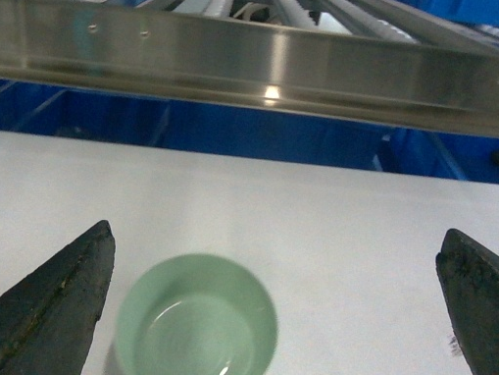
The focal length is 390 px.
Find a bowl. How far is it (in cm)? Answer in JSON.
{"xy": [195, 318], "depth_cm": 33.8}
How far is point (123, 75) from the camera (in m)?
0.460
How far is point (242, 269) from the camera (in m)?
0.337
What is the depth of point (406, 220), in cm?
47.7
